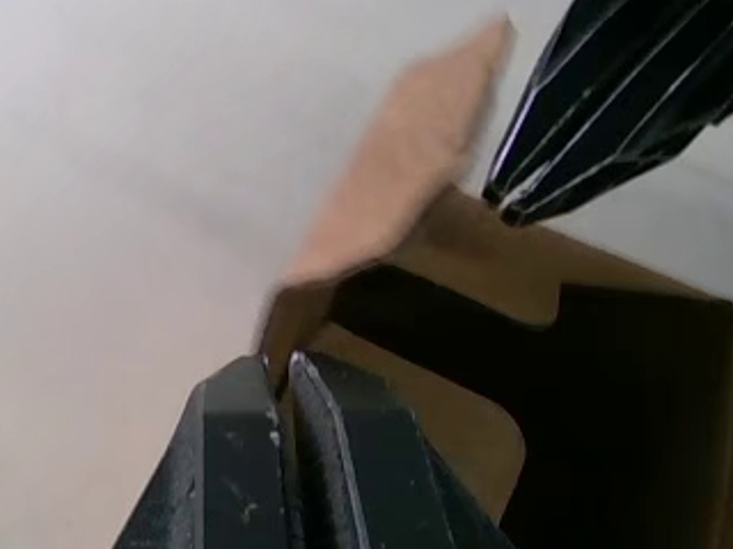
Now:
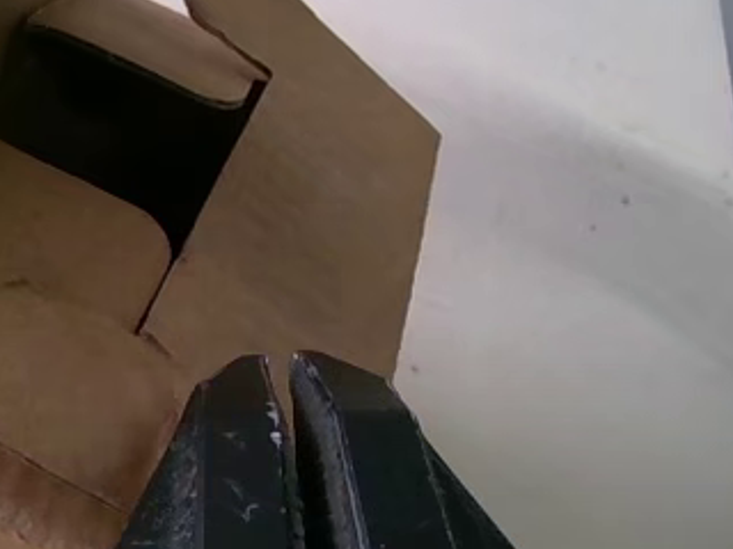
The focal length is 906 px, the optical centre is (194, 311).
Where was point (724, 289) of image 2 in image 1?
out of view
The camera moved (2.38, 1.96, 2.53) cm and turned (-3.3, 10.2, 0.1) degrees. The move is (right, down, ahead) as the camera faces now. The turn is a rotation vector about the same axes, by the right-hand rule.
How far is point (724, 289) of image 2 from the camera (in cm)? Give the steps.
Match in image 1: out of view, so can't triangulate
Depth by eye ≈ 30.4 cm
